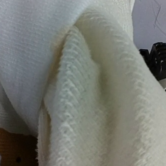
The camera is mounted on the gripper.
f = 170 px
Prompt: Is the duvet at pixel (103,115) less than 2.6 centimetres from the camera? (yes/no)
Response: no

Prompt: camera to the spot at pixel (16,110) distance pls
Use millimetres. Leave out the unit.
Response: 67

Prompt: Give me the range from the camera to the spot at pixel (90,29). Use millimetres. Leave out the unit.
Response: 60

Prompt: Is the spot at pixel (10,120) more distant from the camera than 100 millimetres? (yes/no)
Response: no

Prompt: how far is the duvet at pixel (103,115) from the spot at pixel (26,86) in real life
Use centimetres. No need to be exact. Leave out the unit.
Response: 3

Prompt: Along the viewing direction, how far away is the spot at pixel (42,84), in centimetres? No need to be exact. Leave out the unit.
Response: 6

